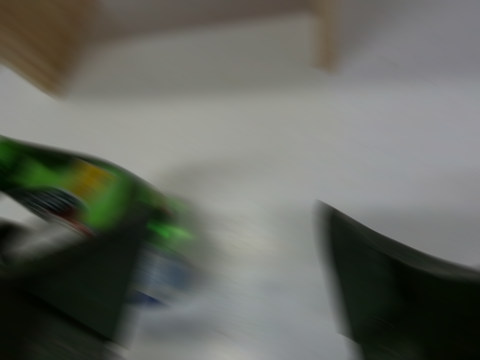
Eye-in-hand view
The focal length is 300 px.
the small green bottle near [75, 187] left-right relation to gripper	left
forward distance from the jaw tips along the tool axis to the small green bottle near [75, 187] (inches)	1.5
